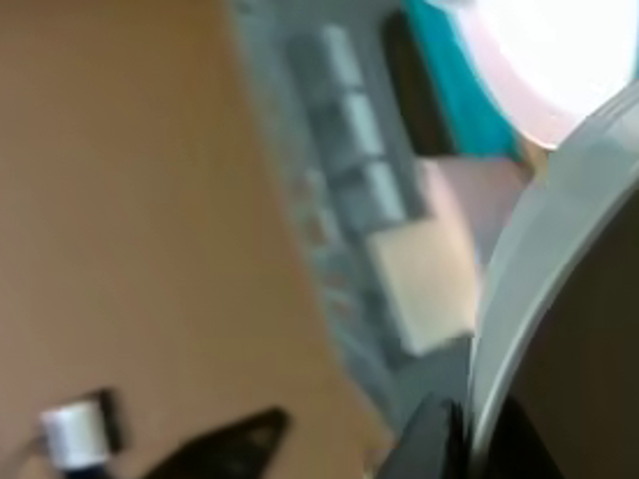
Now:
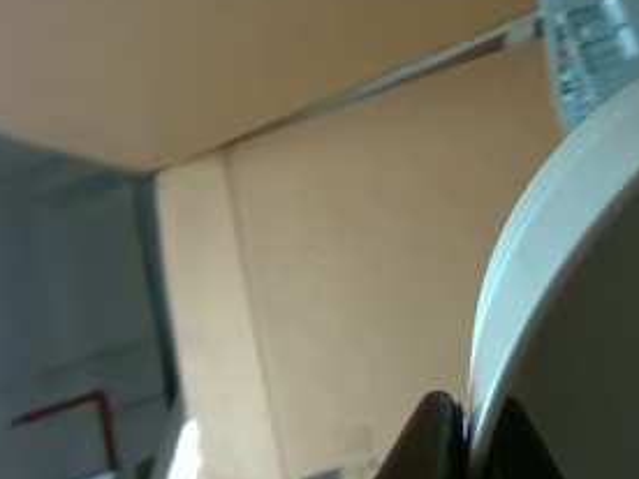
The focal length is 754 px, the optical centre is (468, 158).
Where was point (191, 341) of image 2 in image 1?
out of view
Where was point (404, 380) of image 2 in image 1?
[31, 335]
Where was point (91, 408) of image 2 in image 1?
out of view
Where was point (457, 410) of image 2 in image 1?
on the gripper
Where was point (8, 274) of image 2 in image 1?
out of view
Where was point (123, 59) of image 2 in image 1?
out of view
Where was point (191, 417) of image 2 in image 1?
out of view
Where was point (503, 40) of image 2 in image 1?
out of view
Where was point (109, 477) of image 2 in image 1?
out of view
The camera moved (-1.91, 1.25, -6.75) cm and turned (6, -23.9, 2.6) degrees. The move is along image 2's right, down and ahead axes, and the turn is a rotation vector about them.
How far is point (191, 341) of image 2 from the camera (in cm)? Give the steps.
In image 1: out of view, so can't triangulate
Depth by eye ≈ 110.2 cm
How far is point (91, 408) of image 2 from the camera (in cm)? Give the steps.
In image 1: out of view, so can't triangulate
Depth by eye ≈ 290.4 cm
